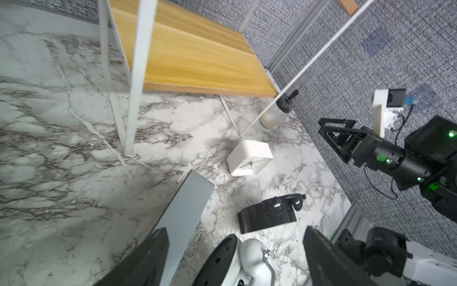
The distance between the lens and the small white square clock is 33.0 centimeters.
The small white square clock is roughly 10.2 centimeters across.
